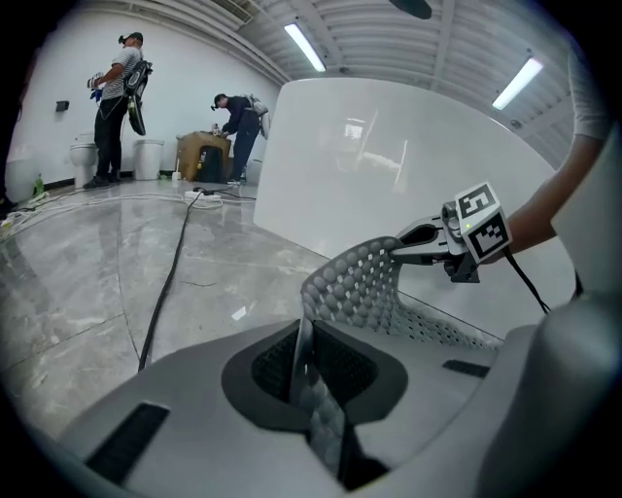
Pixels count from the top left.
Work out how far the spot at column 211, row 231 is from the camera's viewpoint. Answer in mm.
Its depth is about 413 millimeters.

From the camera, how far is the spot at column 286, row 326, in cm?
It's roughly 9.4 centimeters from the lens.

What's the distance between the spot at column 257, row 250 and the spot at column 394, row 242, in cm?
Roughly 33.1 centimeters in a straight line.

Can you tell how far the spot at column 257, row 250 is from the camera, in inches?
I'd estimate 15.4 inches.

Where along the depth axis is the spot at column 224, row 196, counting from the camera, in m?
0.901 meters from the camera.

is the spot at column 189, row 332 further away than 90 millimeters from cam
Yes

